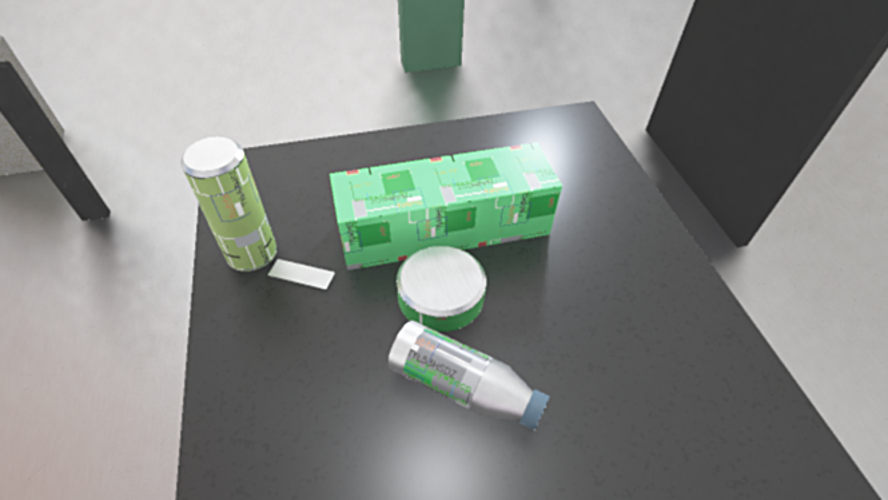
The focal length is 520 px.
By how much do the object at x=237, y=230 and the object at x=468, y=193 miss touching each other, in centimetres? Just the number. 7.0
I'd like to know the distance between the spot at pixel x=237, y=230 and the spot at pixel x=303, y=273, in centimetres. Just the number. 7.9
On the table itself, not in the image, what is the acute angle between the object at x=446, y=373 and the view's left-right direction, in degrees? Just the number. 28
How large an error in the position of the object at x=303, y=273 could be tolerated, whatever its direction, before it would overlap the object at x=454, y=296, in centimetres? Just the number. 7.1
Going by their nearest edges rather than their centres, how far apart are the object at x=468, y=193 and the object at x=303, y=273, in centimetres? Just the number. 1.4
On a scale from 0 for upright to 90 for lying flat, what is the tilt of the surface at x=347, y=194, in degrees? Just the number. 90
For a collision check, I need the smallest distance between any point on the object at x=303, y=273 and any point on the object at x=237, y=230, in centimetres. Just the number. 0.5
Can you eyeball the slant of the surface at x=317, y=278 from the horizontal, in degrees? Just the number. 2
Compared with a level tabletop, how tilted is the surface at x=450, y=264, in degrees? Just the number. 0
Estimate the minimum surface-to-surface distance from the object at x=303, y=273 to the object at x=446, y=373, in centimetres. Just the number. 10.8
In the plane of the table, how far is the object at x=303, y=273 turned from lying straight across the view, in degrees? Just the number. 15
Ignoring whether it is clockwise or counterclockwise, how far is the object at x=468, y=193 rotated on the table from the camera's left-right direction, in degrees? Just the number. 14
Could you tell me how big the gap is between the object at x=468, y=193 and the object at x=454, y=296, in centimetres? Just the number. 1.5
